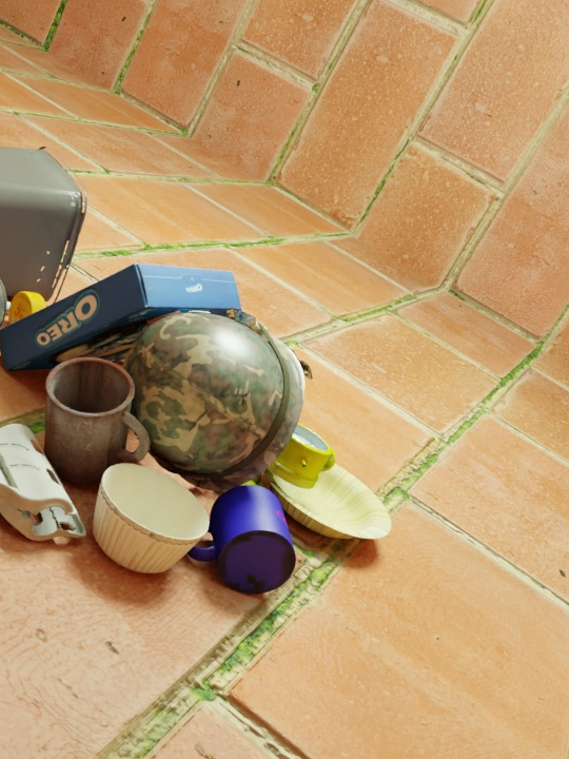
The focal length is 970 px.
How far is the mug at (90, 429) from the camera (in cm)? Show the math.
Edges: (92, 357), (92, 485)
True size ≈ 13.2 cm
Apparent size = 485 - 357 = 128 px
Depth = focal length * true size / apparent size = 970 * 13.2 / 128 = 100.0 cm
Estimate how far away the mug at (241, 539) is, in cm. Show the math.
Edges: (245, 484), (245, 594)
True size ≈ 11.4 cm
Apparent size = 594 - 484 = 110 px
Depth = focal length * true size / apparent size = 970 * 11.4 / 110 = 100.5 cm
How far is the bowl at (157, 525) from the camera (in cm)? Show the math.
Edges: (92, 519), (209, 519)
True size ≈ 11.5 cm
Apparent size = 209 - 92 = 117 px
Depth = focal length * true size / apparent size = 970 * 11.5 / 117 = 95.3 cm
